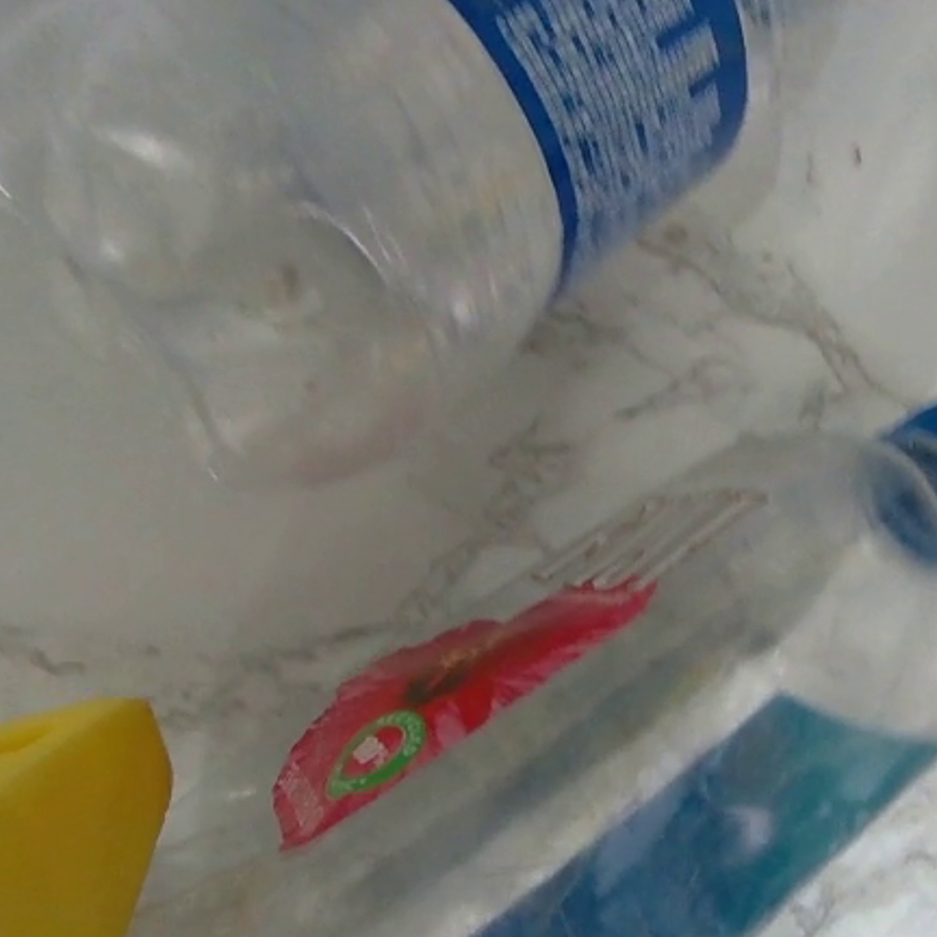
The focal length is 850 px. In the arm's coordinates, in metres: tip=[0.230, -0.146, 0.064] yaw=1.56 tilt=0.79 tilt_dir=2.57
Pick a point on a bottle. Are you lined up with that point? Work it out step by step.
Bottle: at (328, 183)
Where the gripper would land if lowered vertically: (443, 696)
Offset right in the picture ≈ -0.033 m
Offset up in the picture ≈ 0.057 m
Picture right, in the arm's axes = (cos(yaw), sin(yaw)) = (cos(1.56), sin(1.56)) = (0.011, 1.000)
Picture up, in the arm's axes = (-sin(yaw), cos(yaw)) = (-1.000, 0.011)
Move = offset right · picture right + offset up · picture up = -0.033 · (0.011, 1.000) + 0.057 · (-1.000, 0.011) = (-0.057, -0.032) m
New position = tip + move = (0.230, -0.146) + (-0.057, -0.032) = (0.173, -0.178) m
Distance to move = √((-0.057)² + (-0.032)²) = 0.065 m
Lined up (within 0.02 m)? 0.065 ≥ 0.02, so no
